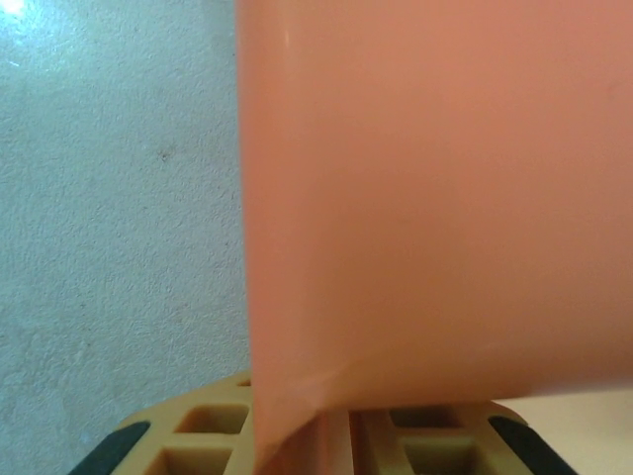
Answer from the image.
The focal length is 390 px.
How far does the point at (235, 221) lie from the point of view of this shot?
About 11.4 cm.
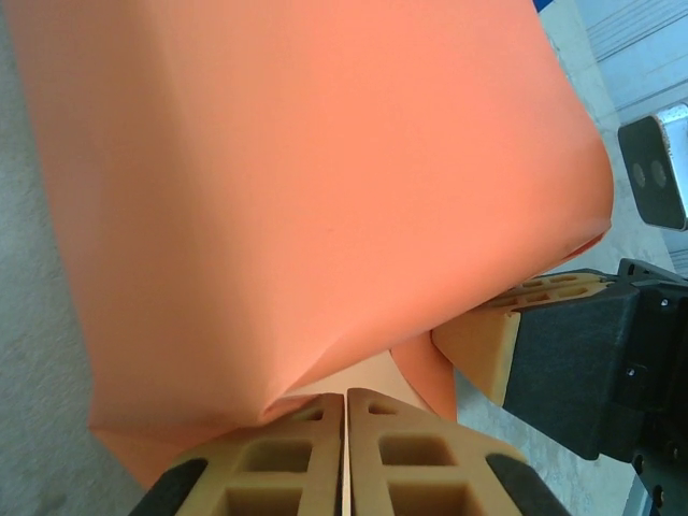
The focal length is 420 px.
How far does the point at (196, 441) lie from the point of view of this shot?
About 7.9 cm.
